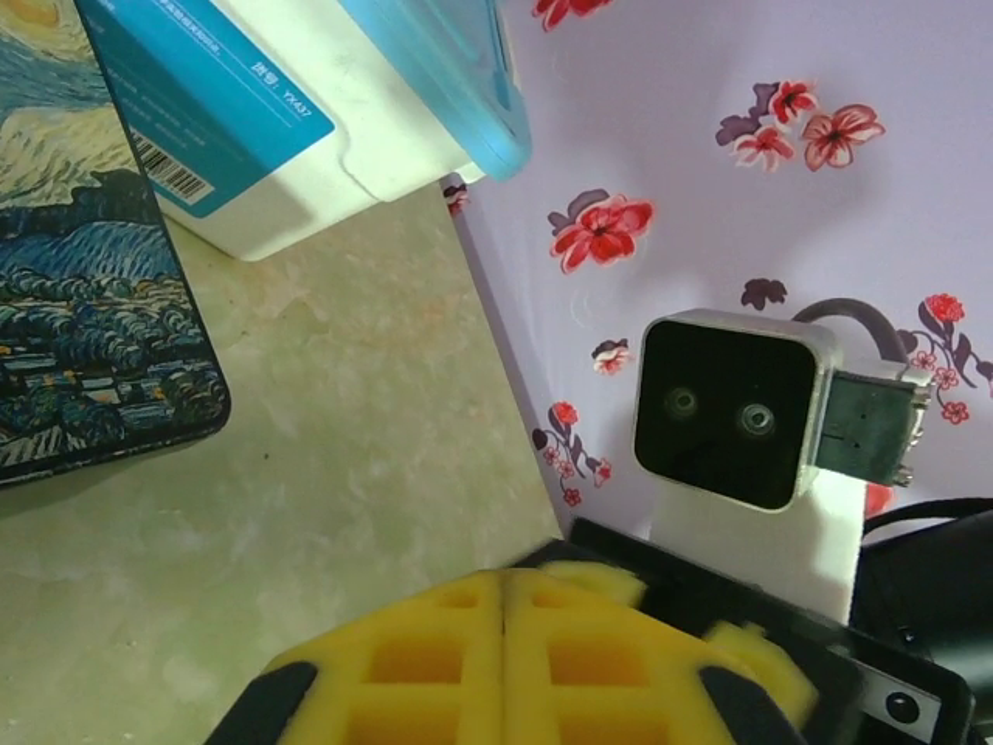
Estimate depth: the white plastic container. 274 mm.
